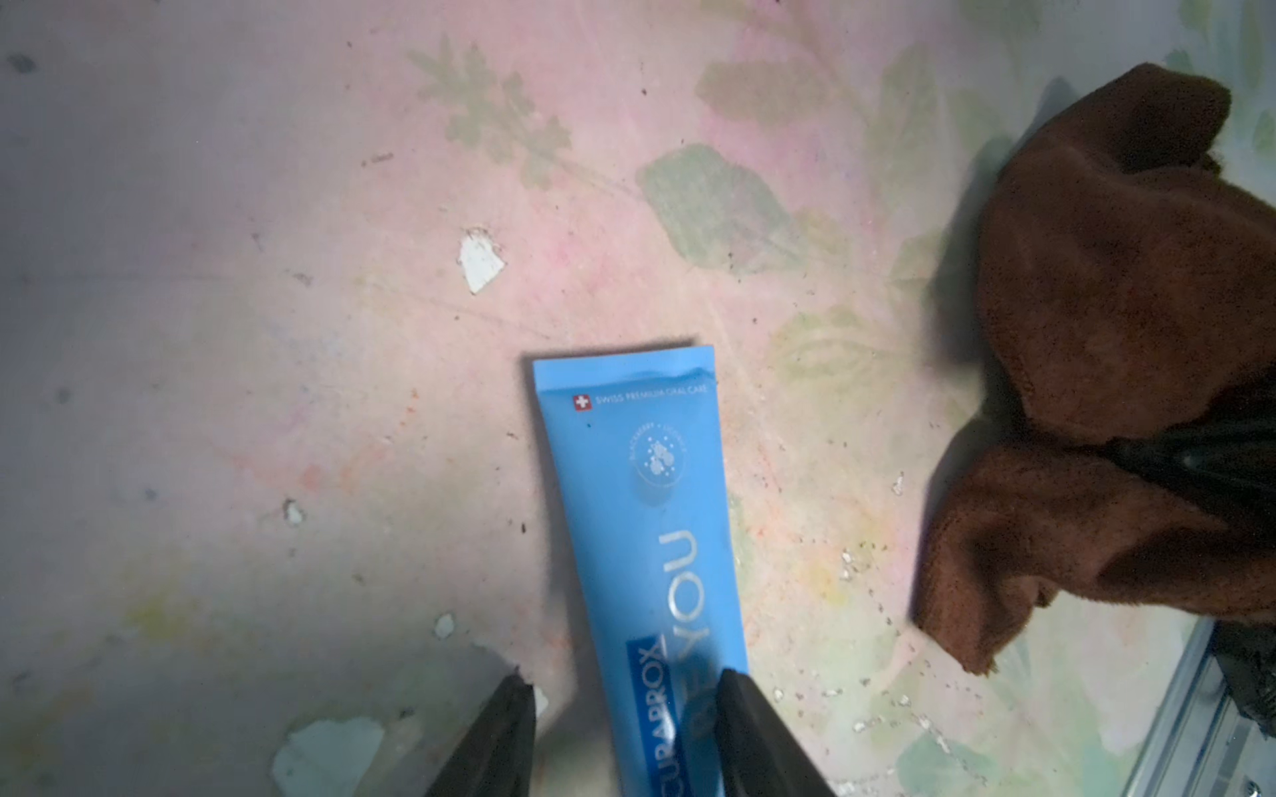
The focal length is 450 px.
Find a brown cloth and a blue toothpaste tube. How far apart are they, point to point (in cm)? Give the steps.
Brown cloth: at (1127, 253), depth ≈ 12.2 cm
Blue toothpaste tube: at (627, 408), depth ≈ 9.7 cm
Difference across the image ≈ 14.4 cm
Depth difference = 12.2 - 9.7 = 2.5 cm
Total distance = sqrt(difference across the image^2 + depth difference^2) = sqrt(14.4^2 + 2.5^2) = 14.6 cm
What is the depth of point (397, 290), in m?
0.093
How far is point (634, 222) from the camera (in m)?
0.111
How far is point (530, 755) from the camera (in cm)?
9.2
